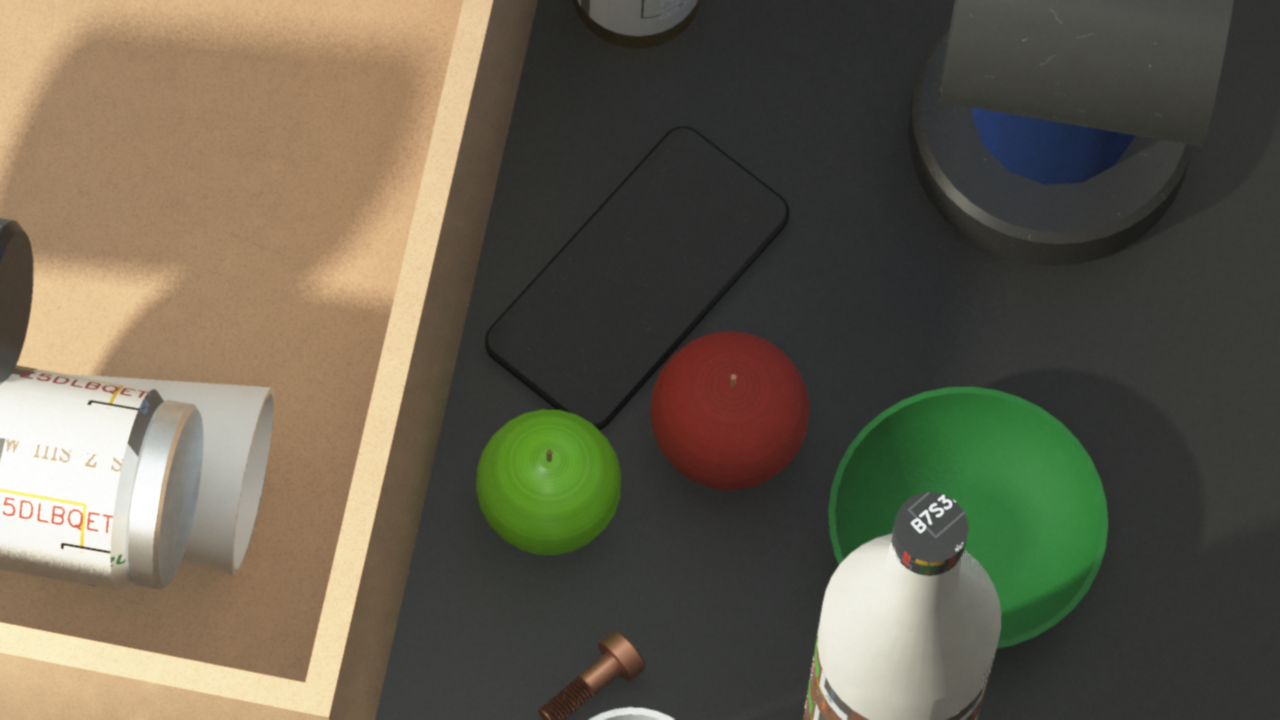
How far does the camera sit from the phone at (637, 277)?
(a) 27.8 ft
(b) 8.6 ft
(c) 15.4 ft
(b)
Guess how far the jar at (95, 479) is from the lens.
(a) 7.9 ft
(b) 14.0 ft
(a)
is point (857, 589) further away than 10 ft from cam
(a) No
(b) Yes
(a)
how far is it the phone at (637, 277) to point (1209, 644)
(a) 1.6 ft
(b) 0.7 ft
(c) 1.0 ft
(c)
